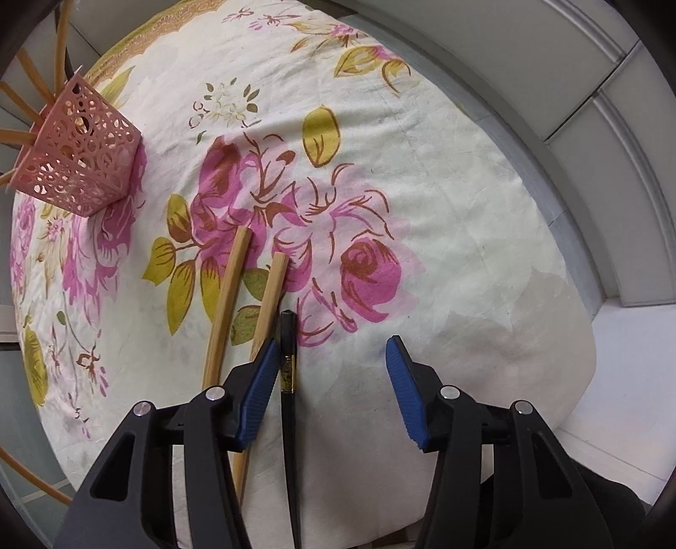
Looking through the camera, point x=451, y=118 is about 135 millimetres away.
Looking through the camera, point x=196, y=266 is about 137 millimetres away.
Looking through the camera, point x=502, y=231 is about 123 millimetres away.
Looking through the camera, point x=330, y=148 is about 138 millimetres away.
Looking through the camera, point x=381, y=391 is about 121 millimetres away.
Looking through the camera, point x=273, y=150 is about 142 millimetres away.
